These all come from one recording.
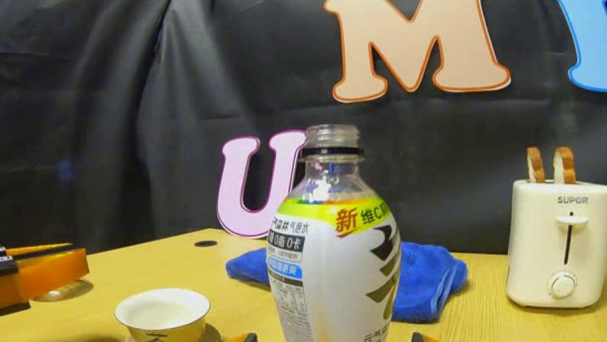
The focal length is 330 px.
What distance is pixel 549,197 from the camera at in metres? 0.272 meters
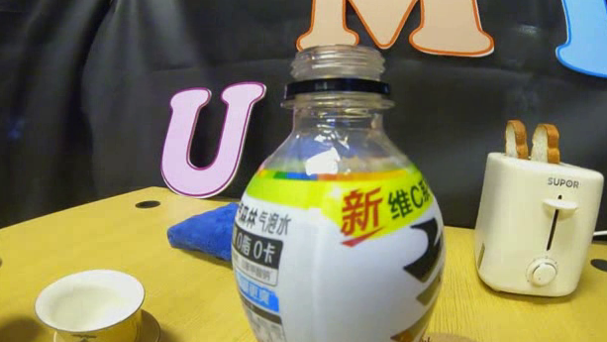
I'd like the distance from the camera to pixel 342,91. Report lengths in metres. 0.080 meters
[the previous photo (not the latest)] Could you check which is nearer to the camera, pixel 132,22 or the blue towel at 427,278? the blue towel at 427,278
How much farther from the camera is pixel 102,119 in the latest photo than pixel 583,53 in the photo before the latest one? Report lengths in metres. 0.513 meters
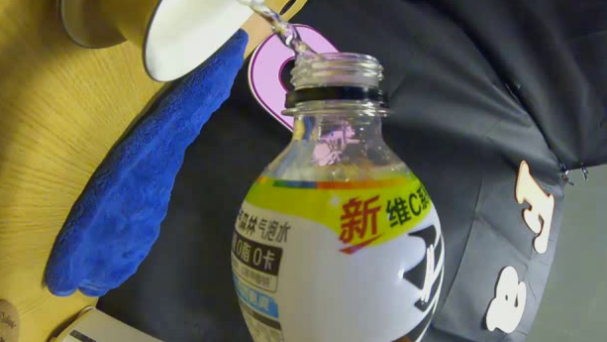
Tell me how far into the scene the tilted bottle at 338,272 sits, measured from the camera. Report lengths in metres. 0.063 meters
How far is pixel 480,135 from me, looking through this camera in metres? 0.967 meters
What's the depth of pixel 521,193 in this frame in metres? 1.049 meters
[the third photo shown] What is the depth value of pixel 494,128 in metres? 0.962 meters
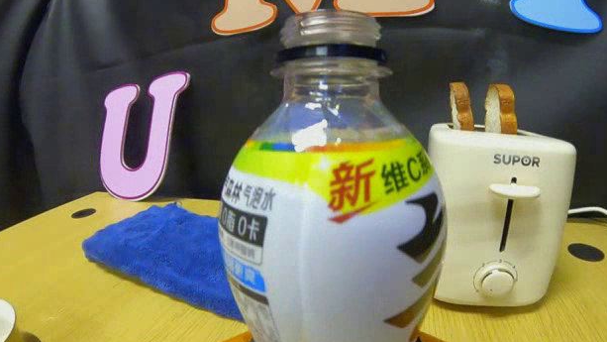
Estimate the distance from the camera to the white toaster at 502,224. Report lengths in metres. 0.206 meters
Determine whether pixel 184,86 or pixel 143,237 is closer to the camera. pixel 143,237
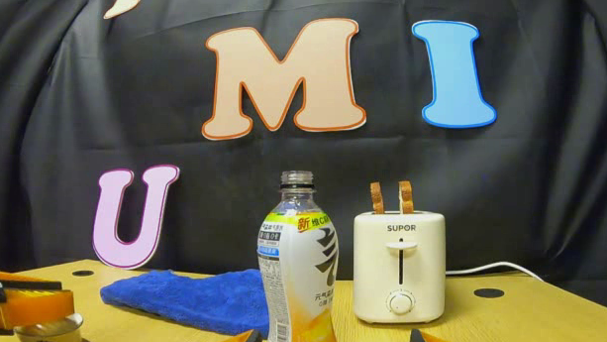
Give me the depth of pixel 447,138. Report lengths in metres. 0.635 meters
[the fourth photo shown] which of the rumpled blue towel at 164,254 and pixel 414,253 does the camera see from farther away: the rumpled blue towel at 164,254
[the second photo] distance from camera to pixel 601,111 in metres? 0.384 meters
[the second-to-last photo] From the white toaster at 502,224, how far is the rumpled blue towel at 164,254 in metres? 0.328 meters
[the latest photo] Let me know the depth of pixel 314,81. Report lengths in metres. 0.728 meters
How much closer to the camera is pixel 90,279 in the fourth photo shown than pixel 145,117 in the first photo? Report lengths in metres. 0.731 meters
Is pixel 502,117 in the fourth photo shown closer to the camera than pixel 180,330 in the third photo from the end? yes
